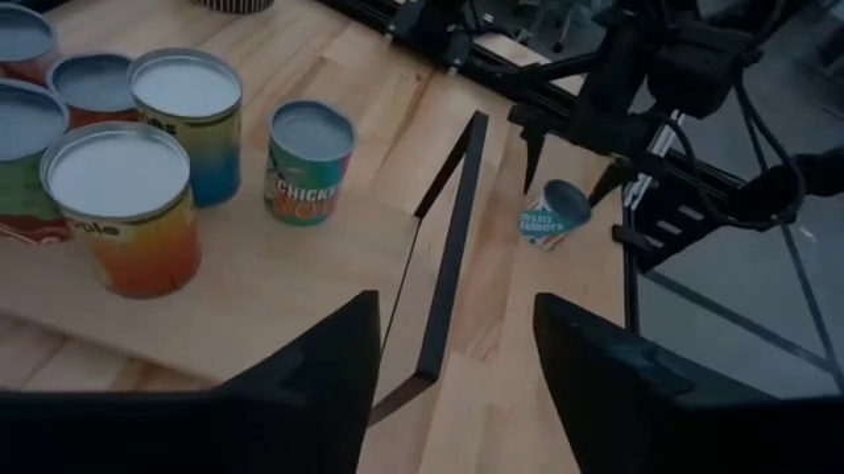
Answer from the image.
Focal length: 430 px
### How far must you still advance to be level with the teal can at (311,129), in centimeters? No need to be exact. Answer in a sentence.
To be level with the teal can at (311,129), the gripper must still advance 23 cm.

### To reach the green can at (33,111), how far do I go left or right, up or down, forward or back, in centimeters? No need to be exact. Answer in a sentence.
Expressed in the hand's own frame, the displacement to the green can at (33,111) is 24 cm left, 4 cm up and 16 cm forward.

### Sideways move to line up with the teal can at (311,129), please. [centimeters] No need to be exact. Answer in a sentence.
For the fingers to line up with the teal can at (311,129), the hand should shift 10 cm left.

